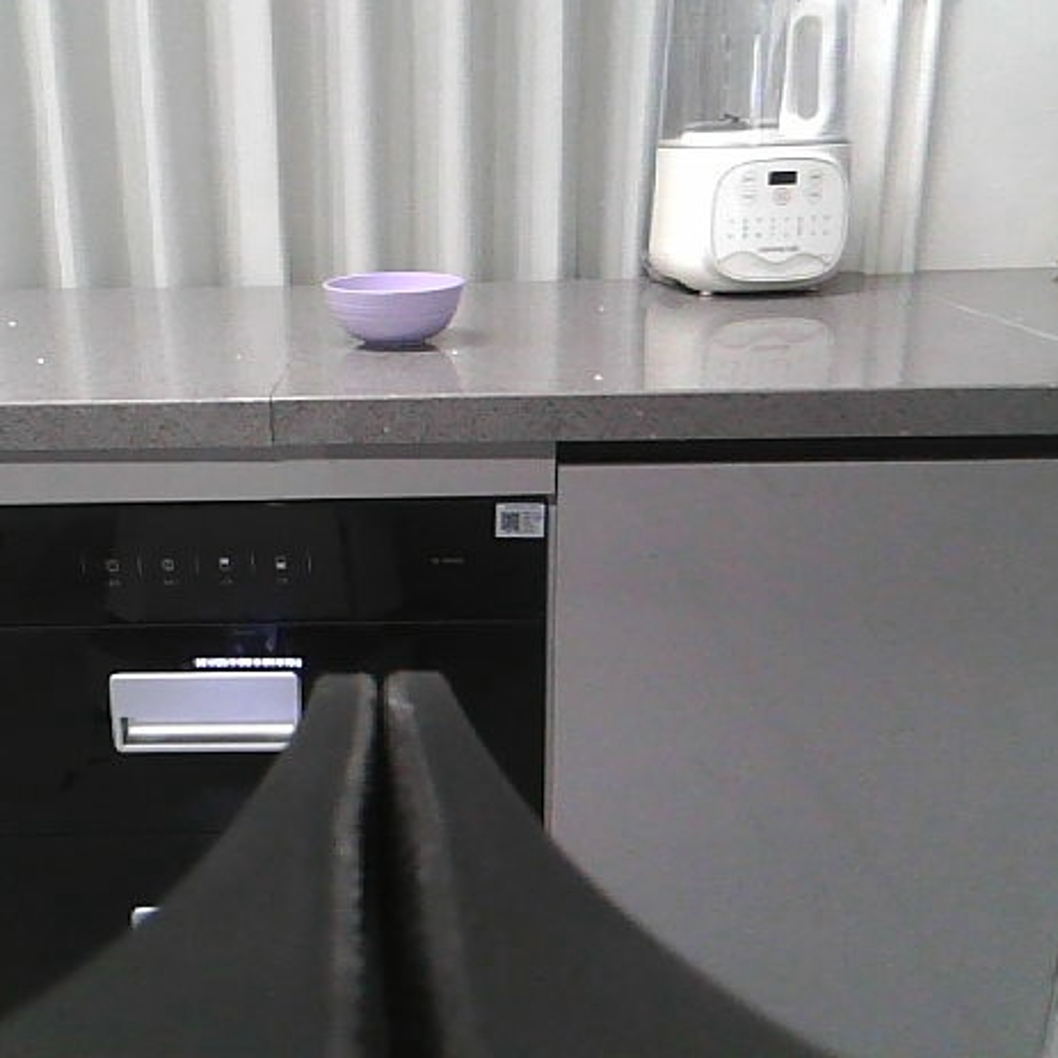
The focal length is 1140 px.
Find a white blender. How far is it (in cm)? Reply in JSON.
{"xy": [752, 188], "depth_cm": 124.3}
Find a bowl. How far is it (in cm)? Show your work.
Pixel: (387, 309)
Edge pixels: (332, 309), (455, 309)
Apparent span = 455 - 332 = 123 px
Physical span ≈ 11.4 cm
Depth = focal length × physical span / apparent span = 1140 × 11.4 / 123 = 105.7 cm
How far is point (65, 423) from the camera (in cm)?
87.6
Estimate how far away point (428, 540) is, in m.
0.91
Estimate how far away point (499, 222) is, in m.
1.47
